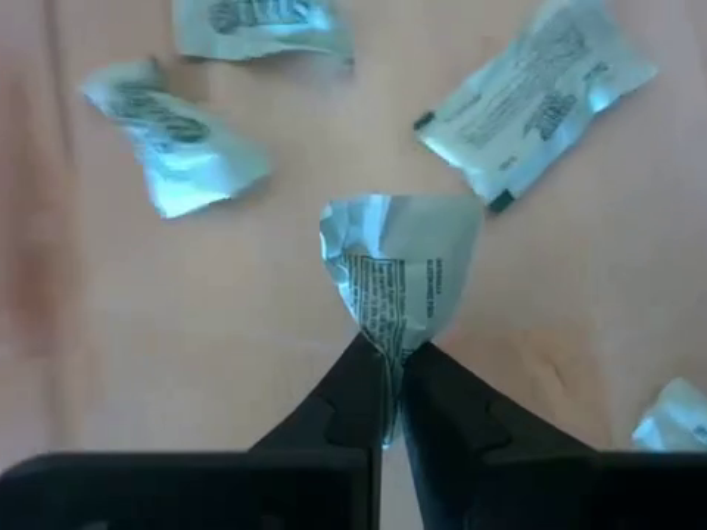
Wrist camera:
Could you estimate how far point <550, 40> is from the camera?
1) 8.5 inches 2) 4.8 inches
2
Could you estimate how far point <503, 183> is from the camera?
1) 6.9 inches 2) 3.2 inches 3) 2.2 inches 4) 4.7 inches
4
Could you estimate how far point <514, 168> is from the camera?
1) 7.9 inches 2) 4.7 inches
2
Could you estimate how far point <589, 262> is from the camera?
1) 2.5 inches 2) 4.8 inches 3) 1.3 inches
2
